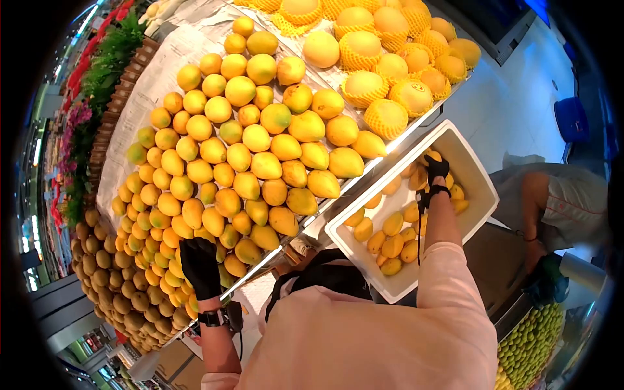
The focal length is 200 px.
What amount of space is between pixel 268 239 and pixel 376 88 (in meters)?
0.437

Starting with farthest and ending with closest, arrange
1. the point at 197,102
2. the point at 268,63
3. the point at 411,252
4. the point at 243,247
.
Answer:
the point at 411,252 → the point at 243,247 → the point at 197,102 → the point at 268,63

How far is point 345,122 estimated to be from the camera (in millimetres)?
387

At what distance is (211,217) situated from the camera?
46.2cm

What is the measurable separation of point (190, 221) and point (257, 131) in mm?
291

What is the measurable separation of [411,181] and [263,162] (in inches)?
22.97

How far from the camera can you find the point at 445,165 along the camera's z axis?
0.587 metres

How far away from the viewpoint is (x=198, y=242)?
1.155 ft

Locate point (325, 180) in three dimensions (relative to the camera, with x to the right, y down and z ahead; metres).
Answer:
(0.012, -0.051, 0.432)

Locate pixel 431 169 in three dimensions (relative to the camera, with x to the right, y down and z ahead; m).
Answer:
(0.366, -0.114, 0.583)

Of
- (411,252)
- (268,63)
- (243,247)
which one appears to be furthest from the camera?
(411,252)

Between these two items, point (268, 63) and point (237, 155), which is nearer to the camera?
point (268, 63)

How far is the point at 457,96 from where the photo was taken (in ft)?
3.671

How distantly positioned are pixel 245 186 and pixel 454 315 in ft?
1.501

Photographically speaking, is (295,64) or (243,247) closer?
(295,64)

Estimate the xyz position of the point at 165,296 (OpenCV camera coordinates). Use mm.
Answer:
(-647, 384, 584)

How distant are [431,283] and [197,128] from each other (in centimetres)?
55.8

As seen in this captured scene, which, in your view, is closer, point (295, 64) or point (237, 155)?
point (295, 64)

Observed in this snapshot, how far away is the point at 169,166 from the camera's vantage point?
16.29 inches

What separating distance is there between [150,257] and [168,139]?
43.2 centimetres

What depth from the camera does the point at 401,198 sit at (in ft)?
2.576

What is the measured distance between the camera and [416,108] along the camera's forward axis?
38.4cm

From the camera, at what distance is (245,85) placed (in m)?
0.343
